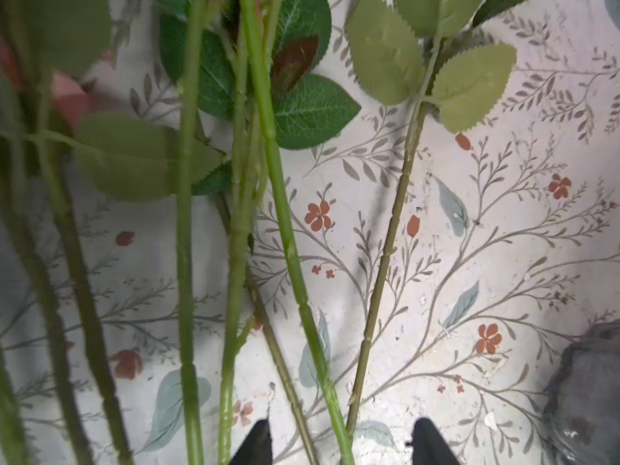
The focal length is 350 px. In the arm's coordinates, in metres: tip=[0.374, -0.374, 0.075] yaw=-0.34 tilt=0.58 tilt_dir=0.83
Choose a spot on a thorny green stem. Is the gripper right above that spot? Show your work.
Thorny green stem: pixel (322, 368)
Spot straight below the gripper: (303, 371)
Gap right in the picture ≈ 0.003 m
Gap up in the picture ≈ 0.007 m
Picture right, in the arm's axes = (cos(yaw), sin(yaw)) = (cos(-0.34), sin(-0.34)) = (0.943, -0.333)
Picture up, in the arm's axes = (-sin(yaw), cos(yaw)) = (0.333, 0.943)
Move = gap right × picture right + gap up × picture up = 0.003 × (0.943, -0.333) + 0.007 × (0.333, 0.943) = (0.005, 0.006) m
New position = tip + move = (0.374, -0.374) + (0.005, 0.006) = (0.379, -0.368) m
Length of the move = √(0.005² + 0.006²) = 0.008 m
Lined up (within 0.02 m)? 0.008 < 0.02, so yes
